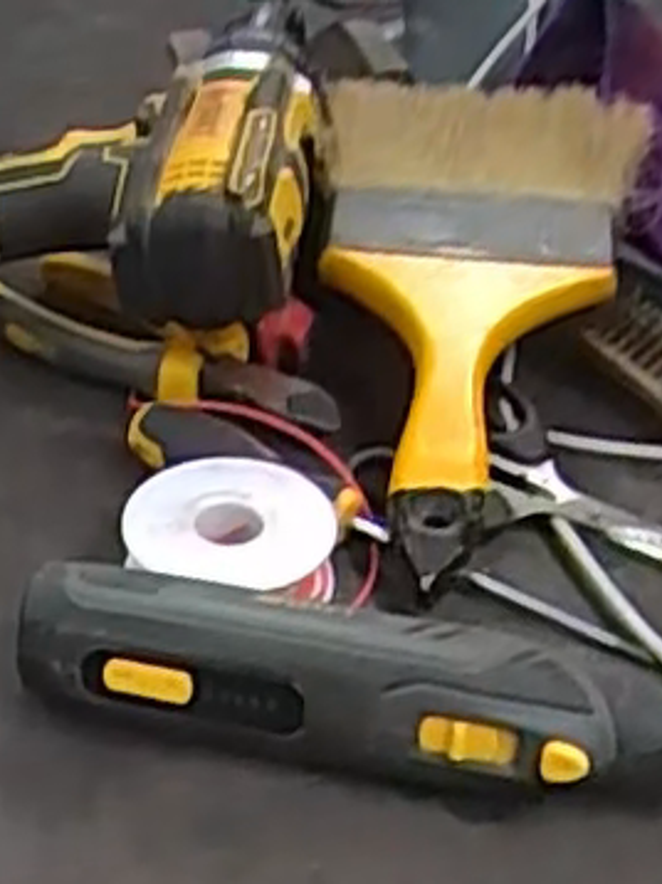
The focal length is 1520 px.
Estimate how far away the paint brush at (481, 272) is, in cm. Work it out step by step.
Edge pixels: (460, 86), (460, 493)
Actual size across the line of sight ≈ 13.9 cm
Size in the image = 493 - 86 = 407 px
Depth = focal length * actual size / size in the image = 1520 * 13.9 / 407 = 51.9 cm
